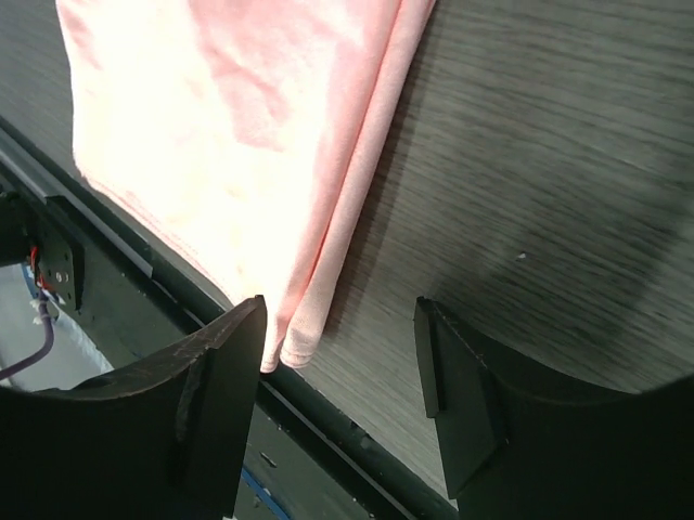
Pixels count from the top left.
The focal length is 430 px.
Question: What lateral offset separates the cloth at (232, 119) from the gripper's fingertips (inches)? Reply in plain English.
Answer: Around 2.0 inches to the left.

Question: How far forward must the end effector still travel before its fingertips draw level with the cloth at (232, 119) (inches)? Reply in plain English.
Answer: The cloth at (232, 119) is 3.5 inches ahead.

